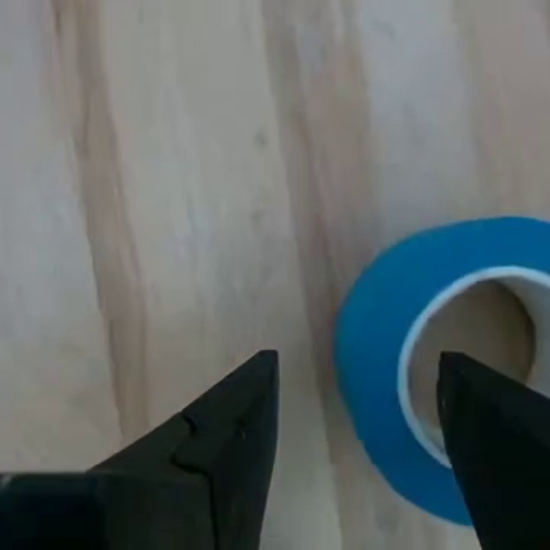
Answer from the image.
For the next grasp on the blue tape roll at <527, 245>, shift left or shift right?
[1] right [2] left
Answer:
1
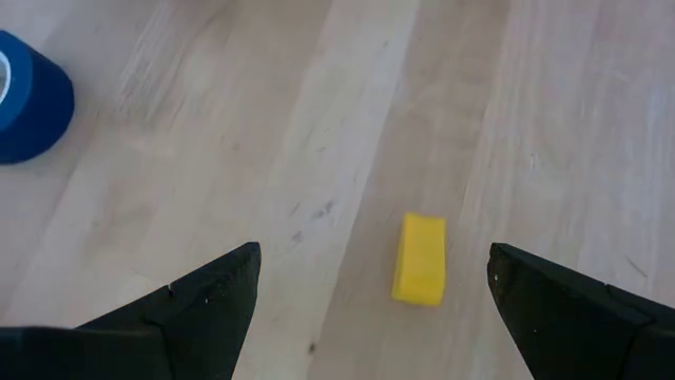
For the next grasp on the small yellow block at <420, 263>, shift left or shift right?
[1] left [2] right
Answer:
2
